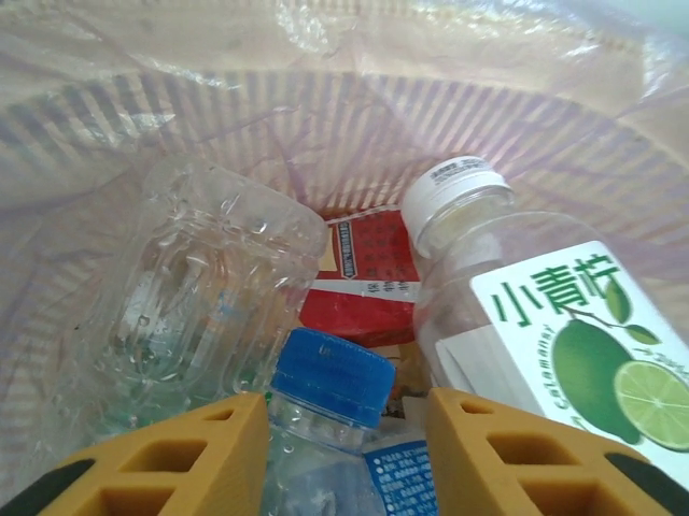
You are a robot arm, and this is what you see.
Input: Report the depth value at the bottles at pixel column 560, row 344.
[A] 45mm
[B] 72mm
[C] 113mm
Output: [C] 113mm
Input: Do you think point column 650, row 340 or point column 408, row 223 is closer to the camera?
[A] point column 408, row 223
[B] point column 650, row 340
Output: [B] point column 650, row 340
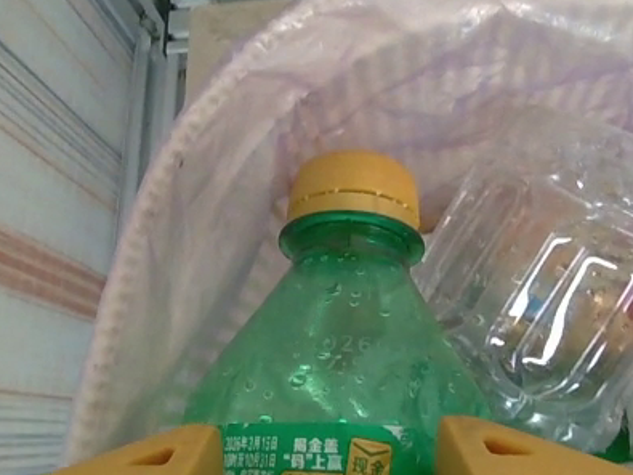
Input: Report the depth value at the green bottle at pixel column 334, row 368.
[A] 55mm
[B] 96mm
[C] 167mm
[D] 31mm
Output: [B] 96mm
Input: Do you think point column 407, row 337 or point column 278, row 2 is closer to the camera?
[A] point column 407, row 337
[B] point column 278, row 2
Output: [A] point column 407, row 337
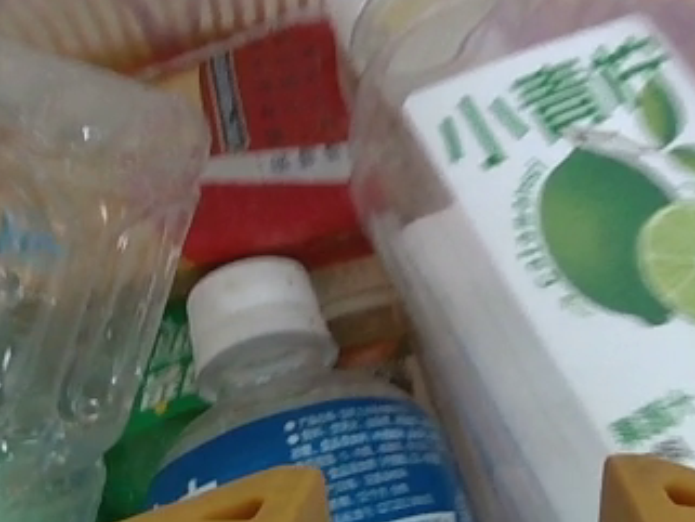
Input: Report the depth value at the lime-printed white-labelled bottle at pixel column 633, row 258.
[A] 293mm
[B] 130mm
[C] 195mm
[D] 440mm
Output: [B] 130mm
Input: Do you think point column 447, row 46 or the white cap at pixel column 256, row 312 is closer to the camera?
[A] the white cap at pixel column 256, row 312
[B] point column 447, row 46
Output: [B] point column 447, row 46
